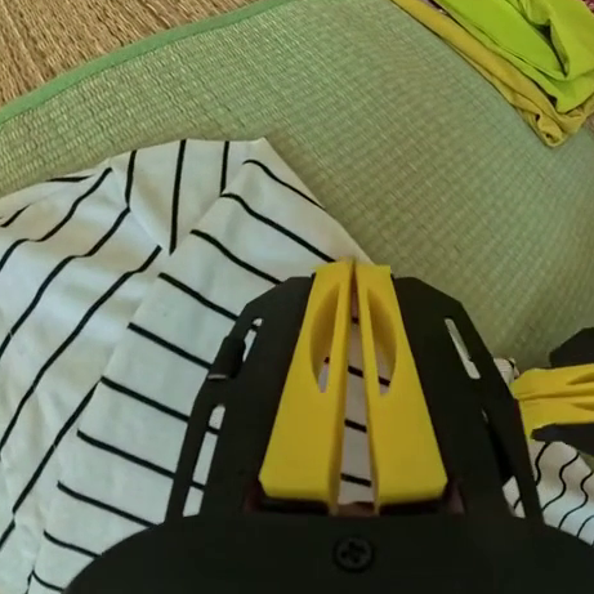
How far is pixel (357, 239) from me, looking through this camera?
About 20.5 cm
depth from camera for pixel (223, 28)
About 23.3 cm
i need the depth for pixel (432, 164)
About 23.6 cm
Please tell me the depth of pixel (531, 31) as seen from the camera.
About 24.5 cm
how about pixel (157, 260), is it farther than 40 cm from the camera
No
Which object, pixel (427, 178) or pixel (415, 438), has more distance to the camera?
Pixel (427, 178)
